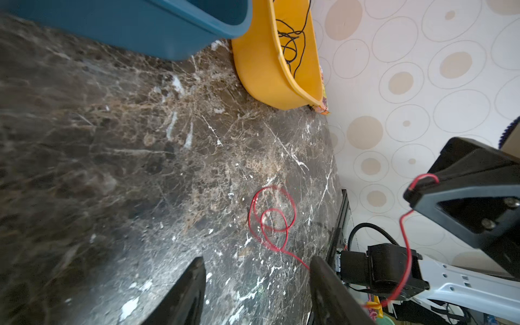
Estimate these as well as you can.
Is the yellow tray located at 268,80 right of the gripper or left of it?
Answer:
Right, judging by the image.
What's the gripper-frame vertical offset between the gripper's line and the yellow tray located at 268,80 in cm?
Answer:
I'd say 7.3 cm up.
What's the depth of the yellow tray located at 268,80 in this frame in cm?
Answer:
Estimated at 19.5 cm.
